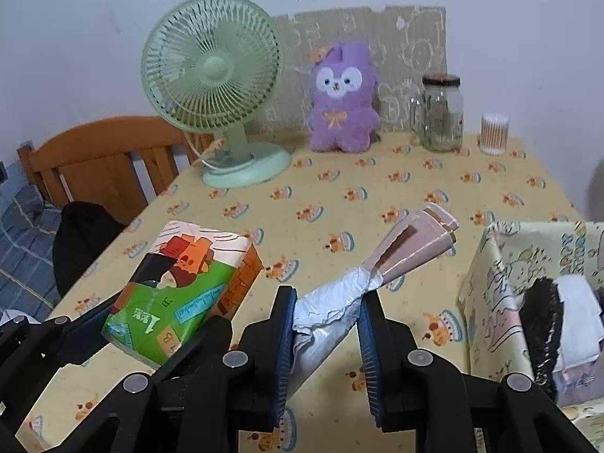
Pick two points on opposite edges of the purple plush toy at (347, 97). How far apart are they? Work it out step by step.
Physical size ≈ 11.9 cm
Edges: (311, 97), (373, 97)
Size in the image = 373 − 311 = 62 px
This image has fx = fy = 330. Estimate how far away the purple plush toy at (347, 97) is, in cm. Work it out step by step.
Depth = focal length × physical size / size in the image = 330 × 11.9 / 62 = 63.3 cm
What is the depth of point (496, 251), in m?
0.195
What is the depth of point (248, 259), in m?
0.145
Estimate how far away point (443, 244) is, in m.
0.109
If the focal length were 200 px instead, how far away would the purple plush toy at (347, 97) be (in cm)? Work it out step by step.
Depth = focal length × physical size / size in the image = 200 × 11.9 / 62 = 38.4 cm
